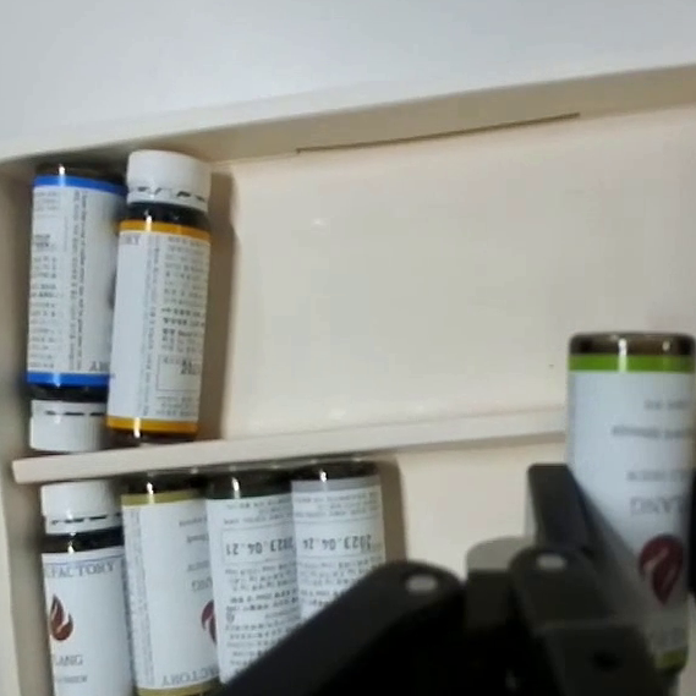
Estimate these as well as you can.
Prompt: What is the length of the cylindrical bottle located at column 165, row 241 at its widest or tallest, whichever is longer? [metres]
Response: 0.078 m.

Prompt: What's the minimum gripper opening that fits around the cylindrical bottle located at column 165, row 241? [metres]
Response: 0.023 m.

